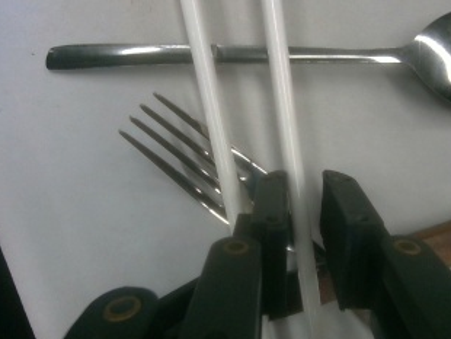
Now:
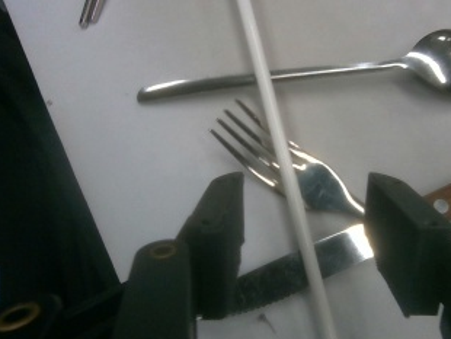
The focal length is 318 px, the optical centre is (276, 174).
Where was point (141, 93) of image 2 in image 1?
[52, 57]
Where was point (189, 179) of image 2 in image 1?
[107, 182]
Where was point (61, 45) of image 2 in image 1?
out of view
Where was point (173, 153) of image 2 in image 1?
[89, 145]
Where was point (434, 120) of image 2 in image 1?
[428, 136]
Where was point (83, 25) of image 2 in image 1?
out of view
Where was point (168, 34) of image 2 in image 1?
out of view
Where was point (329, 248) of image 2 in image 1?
hidden
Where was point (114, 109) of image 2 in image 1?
[15, 75]
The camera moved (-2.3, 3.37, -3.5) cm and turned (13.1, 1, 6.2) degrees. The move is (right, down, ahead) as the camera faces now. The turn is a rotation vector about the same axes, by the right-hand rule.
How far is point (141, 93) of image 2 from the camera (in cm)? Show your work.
Same point in image 1: (52, 57)
Lens distortion: small
Corrected for the turn = (52, 57) rotated by (-13.1, -1, -6.2) degrees = (47, 157)
Shift in x = 47 - 141 = -94 px
Pixels from centre = 47 - 276 = -229 px
Depth = (focal length · move right - pixels from centre · move ahead) / shift = (318 · (-2.3) - (-229) · (-3.5)) / (-94) = (-731.4 - 801.5) / (-94) = -1532.9 / (-94) = 16.3 cm
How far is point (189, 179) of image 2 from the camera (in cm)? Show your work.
Same point in image 1: (107, 182)
Lens distortion: small
Corrected for the turn = (107, 182) rotated by (-13.1, -1, -6.2) degrees = (99, 277)
Shift in y = 277 - 179 = 98 px
Pixels from centre = 277 - 174 = 103 px
Depth = (focal length · move down - pixels from centre · move ahead) / shift = (318 · 3.37 - 103 · (-3.5)) / 98 = (1071.66 - (-360.5)) / 98 = 1432.16 / 98 = 14.6 cm
